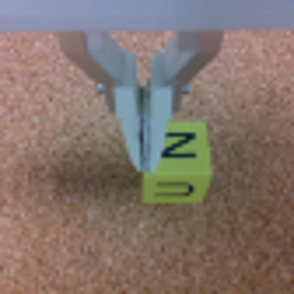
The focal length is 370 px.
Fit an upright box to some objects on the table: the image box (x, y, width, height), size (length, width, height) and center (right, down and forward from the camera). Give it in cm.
1. yellow letter cube: [144, 122, 70, 81]; [3.6, 3.5, 3.3]; [1.6, 1.0, 20.8] cm

